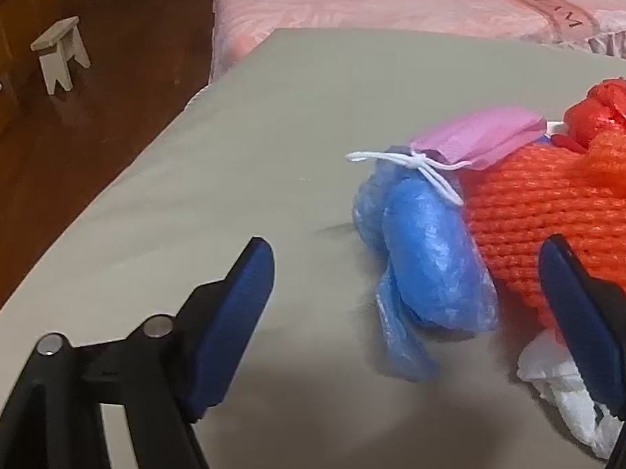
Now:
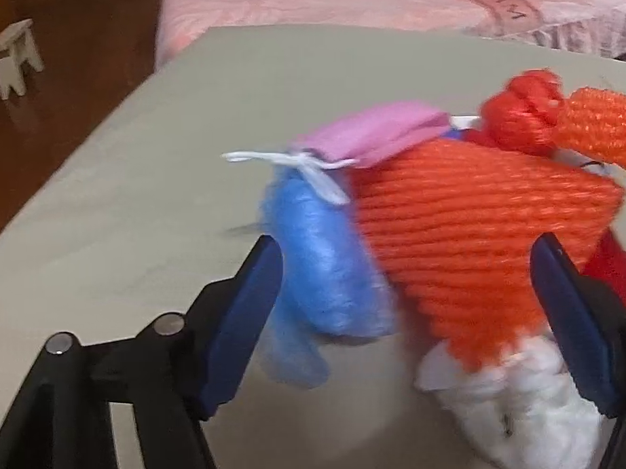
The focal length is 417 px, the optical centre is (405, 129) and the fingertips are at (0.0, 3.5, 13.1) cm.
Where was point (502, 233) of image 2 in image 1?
[608, 234]
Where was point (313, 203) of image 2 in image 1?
[431, 202]
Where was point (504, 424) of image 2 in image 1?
[596, 411]
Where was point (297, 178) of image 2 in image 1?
[414, 179]
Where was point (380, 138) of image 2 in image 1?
[490, 141]
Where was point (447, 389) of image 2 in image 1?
[546, 379]
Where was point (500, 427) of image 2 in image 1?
[593, 414]
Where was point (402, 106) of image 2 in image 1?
[506, 111]
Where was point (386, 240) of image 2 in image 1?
[489, 239]
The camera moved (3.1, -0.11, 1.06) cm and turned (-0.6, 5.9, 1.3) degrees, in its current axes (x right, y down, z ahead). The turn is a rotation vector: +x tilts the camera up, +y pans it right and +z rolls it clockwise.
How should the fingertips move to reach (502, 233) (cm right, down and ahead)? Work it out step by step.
Same point in image 1: (608, 234)
Lens distortion: too large to triangulate
Estimated depth ≈ 15.5 cm
Right of the camera ≈ 3.7 cm
Down from the camera ≈ 4.1 cm
From the fingertips = (right, down, depth) − fingertips = (3.7, 4.1, 15.5) − (0.0, 3.5, 13.1) = (3.7, 0.6, 2.4) cm
Between the fingers? no
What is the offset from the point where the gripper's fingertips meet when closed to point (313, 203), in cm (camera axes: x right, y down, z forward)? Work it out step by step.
Same point in image 1: (431, 202)
Lens distortion: small
Corrected for the turn = (431, 202) rotated by (0.6, -5.9, -1.3) degrees = (390, 197)
Shift in x = 390 − 313 = 77 px
Pixels from centre = 390 − 405 = -15 px
Depth = (focal length × move right − pixels from centre × move ahead) ÷ shift = (417 × 3.1 − (-15) × 1.06) ÷ 77 = (1292.7 − (-15.9)) ÷ 77 = 1308.6 ÷ 77 = 17.0 cm
Right of the camera ≈ -3.9 cm
Down from the camera ≈ 3.1 cm
From the fingertips = (right, down, depth) − fingertips = (-3.9, 3.1, 17.0) − (0.0, 3.5, 13.1) = (-3.9, -0.4, 3.9) cm
Between the fingers? no
